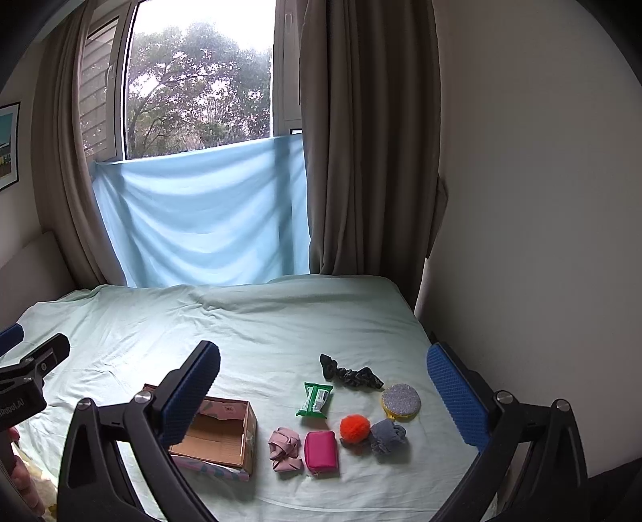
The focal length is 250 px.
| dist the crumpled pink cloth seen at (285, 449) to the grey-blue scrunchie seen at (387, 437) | 214 millimeters. |
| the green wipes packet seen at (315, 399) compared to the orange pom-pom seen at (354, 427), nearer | The orange pom-pom. |
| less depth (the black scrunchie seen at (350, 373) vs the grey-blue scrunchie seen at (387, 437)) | The grey-blue scrunchie. |
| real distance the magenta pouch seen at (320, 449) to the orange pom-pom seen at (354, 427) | 87 millimeters. |
